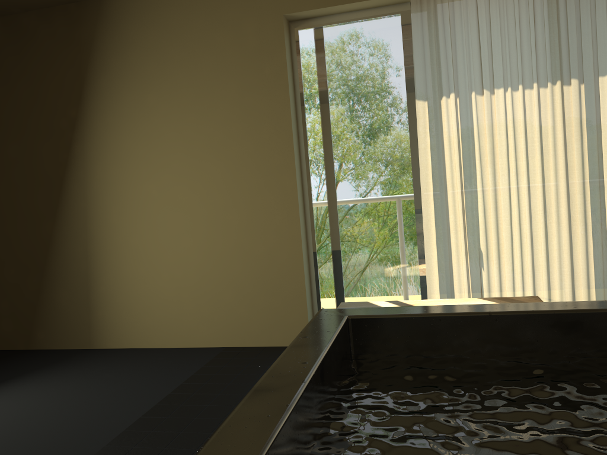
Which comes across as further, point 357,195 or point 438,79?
point 357,195

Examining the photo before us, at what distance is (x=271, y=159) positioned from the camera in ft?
12.1

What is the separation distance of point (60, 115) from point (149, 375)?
6.99ft

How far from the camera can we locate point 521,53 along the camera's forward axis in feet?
10.6

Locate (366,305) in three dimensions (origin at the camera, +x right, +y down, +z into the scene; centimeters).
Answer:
(36, 50, 306)

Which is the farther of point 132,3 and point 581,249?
point 132,3

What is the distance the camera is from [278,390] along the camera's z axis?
89cm

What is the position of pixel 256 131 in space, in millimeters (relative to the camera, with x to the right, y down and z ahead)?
(-332, -619, 3707)

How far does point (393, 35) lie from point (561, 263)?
1.86 metres

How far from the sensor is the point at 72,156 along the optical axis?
406cm

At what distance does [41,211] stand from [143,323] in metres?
1.22

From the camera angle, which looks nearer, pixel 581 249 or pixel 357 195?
pixel 581 249

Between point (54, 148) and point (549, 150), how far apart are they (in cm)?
356

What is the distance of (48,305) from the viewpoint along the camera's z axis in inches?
165

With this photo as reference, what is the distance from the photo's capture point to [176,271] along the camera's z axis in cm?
392

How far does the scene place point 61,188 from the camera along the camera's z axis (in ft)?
13.5

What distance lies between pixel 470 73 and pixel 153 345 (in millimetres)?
2973

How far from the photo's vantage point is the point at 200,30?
375 cm

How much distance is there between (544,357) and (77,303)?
373 centimetres

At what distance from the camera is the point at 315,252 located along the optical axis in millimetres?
3832

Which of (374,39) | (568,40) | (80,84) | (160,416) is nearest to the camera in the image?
(160,416)

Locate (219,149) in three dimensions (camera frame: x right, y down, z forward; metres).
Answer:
(-0.60, -0.50, 3.78)

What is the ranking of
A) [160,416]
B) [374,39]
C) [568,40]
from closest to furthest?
[160,416] → [568,40] → [374,39]
